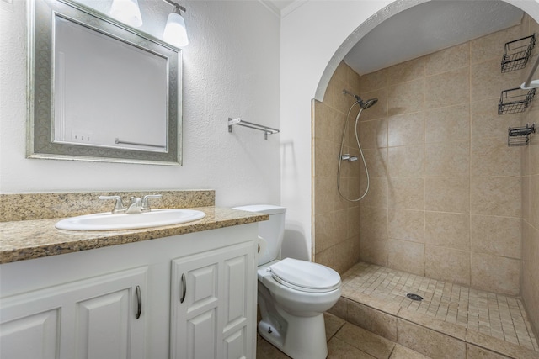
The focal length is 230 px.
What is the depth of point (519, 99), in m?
1.81
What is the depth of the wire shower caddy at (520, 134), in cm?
169.7
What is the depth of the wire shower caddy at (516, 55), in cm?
179.4
